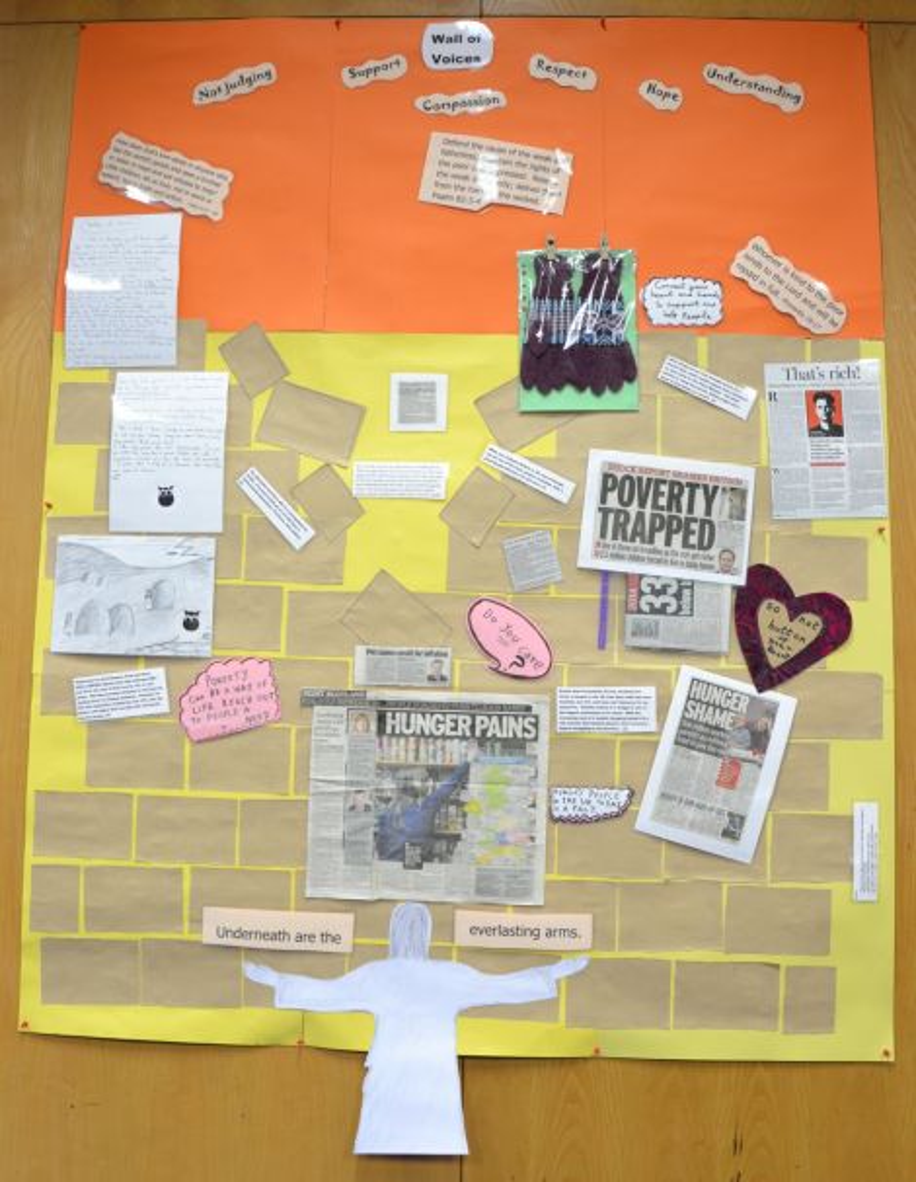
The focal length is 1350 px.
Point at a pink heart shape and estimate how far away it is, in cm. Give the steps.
Pixel: (798, 613)
Opposite edges: (735, 611), (844, 642)
Span in the image = sqrt((844 - 735)**2 + (642 - 611)**2) = 113 px
Actual span ~ 21.1 cm
Depth = focal length * actual span / span in the image = 1350 * 21.1 / 113 = 252.1 cm
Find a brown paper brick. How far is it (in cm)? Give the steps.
Pixel: (392, 615)
Opposite edges: (351, 603), (449, 630)
Span in the image = sqrt((449 - 351)**2 + (630 - 603)**2) = 102 px
Actual span ~ 18.9 cm
Depth = focal length * actual span / span in the image = 1350 * 18.9 / 102 = 250.1 cm
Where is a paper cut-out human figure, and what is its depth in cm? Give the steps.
Pixel: (414, 1028)
Opposite edges: (386, 1149), (425, 907)
Span in the image = sqrt((425 - 386)**2 + (1149 - 907)**2) = 245 px
Actual span ~ 44.9 cm
Depth = focal length * actual span / span in the image = 1350 * 44.9 / 245 = 247.4 cm
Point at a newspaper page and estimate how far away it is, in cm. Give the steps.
Pixel: (429, 798)
Opposite edges: (308, 804), (546, 792)
Span in the image = sqrt((546 - 308)**2 + (804 - 792)**2) = 238 px
Actual span ~ 44.2 cm
Depth = focal length * actual span / span in the image = 1350 * 44.2 / 238 = 250.7 cm
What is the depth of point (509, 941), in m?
2.495
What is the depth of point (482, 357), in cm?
254.8
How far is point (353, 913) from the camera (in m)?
2.506
